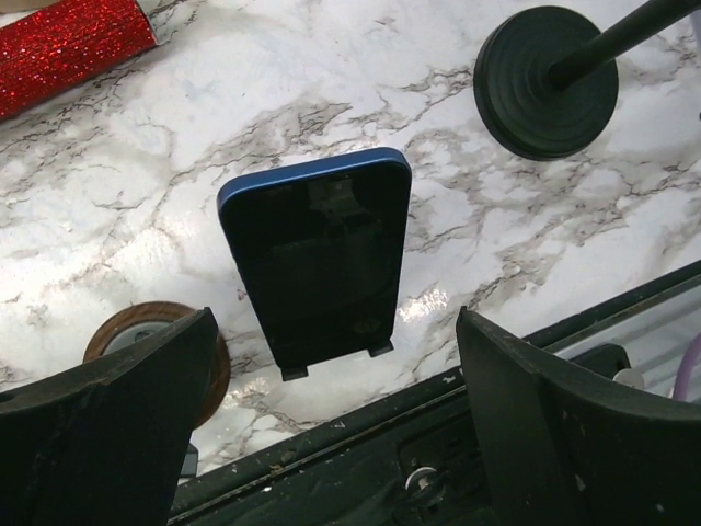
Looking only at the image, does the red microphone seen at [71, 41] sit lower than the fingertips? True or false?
False

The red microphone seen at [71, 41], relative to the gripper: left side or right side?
Left

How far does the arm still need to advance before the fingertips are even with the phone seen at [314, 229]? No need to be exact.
Roughly 3 cm

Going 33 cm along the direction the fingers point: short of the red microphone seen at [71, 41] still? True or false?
False

